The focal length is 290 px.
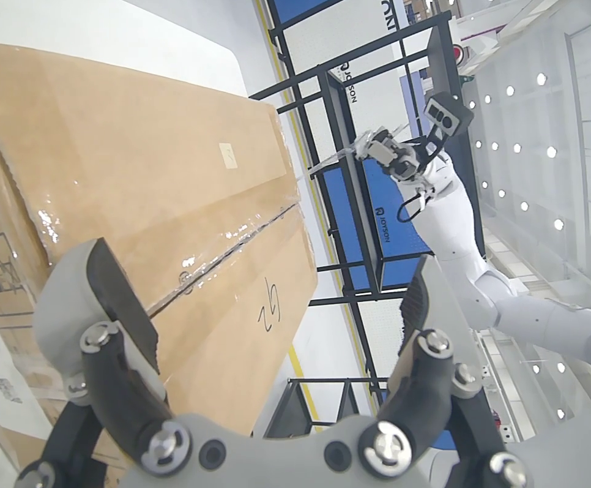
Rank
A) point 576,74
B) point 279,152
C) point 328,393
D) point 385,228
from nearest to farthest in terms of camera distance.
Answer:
1. point 279,152
2. point 328,393
3. point 385,228
4. point 576,74

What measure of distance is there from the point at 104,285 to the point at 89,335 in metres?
0.016

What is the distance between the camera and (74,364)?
0.077 meters

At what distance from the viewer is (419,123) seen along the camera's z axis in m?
2.719

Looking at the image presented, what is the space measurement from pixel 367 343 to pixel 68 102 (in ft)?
12.347

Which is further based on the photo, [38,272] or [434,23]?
[434,23]

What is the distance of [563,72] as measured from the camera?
12.829 ft

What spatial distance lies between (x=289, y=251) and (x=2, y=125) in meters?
0.258

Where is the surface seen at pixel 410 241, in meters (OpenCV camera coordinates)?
(1.190, -0.025, 3.104)

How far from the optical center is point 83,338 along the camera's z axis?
0.245 ft

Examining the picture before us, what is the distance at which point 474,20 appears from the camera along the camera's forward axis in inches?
160.13

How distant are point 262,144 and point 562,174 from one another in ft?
18.744

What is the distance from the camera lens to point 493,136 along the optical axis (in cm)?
519.2

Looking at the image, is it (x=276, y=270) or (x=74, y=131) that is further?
(x=276, y=270)

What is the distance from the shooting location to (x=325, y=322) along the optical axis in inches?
106.02

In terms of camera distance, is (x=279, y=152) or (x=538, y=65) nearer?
(x=279, y=152)

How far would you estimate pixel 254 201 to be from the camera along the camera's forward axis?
0.256 m

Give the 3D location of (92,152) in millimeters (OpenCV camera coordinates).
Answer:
(-86, -39, 117)

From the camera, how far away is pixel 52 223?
0.323 ft

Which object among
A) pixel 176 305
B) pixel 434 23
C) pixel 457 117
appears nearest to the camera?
pixel 176 305

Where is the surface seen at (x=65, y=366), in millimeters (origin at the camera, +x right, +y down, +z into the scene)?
(-65, 35, 77)

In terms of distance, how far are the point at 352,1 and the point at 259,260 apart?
3.193 metres

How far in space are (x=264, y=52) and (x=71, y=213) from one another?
9.750 ft
